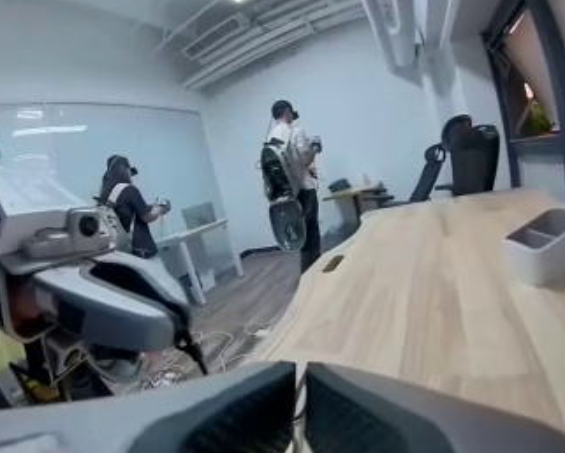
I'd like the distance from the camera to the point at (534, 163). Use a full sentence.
From the lens, the point at (534, 163) is about 5 feet away.

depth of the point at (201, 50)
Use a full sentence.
The point at (201, 50) is at a depth of 10 feet.

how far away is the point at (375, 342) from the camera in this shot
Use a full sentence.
In this image, the depth of the point at (375, 342) is roughly 1 foot.

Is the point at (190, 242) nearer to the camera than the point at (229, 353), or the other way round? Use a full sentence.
Comparing the point at (229, 353) with the point at (190, 242), the nearer to the camera is the point at (229, 353).

